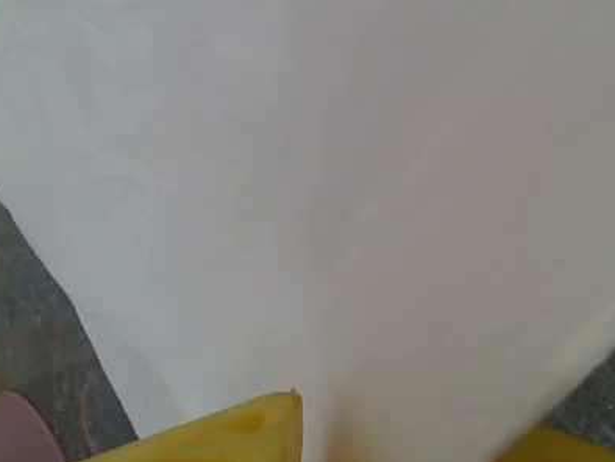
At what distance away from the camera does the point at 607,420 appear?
137 mm

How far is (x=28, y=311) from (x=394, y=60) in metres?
0.27

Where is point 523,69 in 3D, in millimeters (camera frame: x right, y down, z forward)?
(46, -35, 126)

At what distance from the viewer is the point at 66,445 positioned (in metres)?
0.35

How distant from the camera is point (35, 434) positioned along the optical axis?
35.8 cm

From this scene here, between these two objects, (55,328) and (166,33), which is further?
(55,328)

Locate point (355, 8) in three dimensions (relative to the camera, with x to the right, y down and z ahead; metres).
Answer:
(0.012, -0.055, 0.148)

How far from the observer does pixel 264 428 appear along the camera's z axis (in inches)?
3.16

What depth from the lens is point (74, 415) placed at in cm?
33.6

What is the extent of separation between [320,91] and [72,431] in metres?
0.27

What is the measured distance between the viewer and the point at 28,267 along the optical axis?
1.075 ft

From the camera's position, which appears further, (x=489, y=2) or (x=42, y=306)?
(x=42, y=306)

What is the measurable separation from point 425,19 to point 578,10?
3.5 cm

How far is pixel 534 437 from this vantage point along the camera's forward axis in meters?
0.07

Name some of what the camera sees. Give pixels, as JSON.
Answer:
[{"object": "napkin", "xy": [369, 103]}]

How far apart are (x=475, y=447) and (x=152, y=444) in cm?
3.9

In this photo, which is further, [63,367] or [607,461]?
[63,367]

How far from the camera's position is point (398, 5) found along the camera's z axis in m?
0.14
